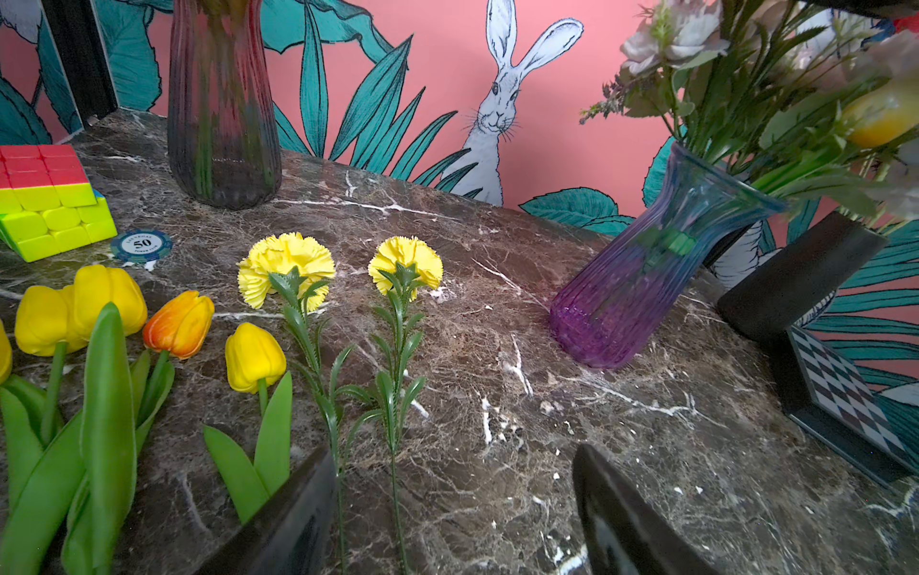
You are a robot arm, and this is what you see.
The poker chip at (142, 244) - right of the hand or not? Answer yes or no.
Answer:
no
How far does the hand have to reach forward to get level with the poker chip at (142, 244)? No need to be exact. Use a full sentence.
Answer:
Measured along the approach axis, the fingertips are short of the poker chip at (142, 244) by 20 cm.
